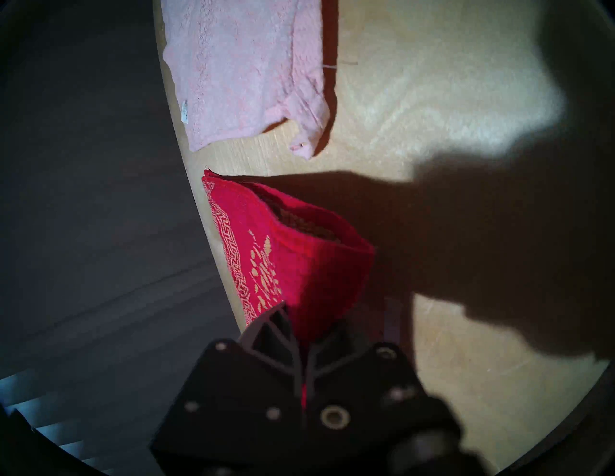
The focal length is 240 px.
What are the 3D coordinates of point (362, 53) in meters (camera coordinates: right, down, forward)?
(0.024, -0.075, 0.086)

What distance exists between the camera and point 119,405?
1008 millimetres

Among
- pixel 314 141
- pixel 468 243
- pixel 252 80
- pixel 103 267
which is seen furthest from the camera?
pixel 103 267

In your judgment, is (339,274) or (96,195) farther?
(96,195)

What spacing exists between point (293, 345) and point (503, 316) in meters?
0.081

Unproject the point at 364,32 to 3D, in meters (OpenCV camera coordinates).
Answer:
(0.024, -0.081, 0.081)

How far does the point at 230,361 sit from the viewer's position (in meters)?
0.070

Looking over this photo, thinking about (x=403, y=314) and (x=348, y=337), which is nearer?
(x=348, y=337)

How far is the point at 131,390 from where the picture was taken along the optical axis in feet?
3.391

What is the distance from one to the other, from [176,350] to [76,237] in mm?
740

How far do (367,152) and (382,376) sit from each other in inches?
3.51

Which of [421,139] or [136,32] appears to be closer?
[421,139]

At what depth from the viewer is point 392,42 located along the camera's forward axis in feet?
0.245

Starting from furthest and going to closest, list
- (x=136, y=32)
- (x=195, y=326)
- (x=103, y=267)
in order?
1. (x=195, y=326)
2. (x=103, y=267)
3. (x=136, y=32)

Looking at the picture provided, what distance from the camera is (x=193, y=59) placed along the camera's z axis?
216mm

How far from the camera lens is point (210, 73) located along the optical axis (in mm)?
194

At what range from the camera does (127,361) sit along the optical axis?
0.998 metres

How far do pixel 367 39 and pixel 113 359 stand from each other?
4.777 feet

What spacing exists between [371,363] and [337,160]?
9.5 cm

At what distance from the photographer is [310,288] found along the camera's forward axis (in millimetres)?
88

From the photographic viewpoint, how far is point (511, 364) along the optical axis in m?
0.078

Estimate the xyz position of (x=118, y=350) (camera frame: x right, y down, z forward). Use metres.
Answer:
(-0.888, 0.548, 0.960)

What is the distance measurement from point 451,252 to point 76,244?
3.861 feet
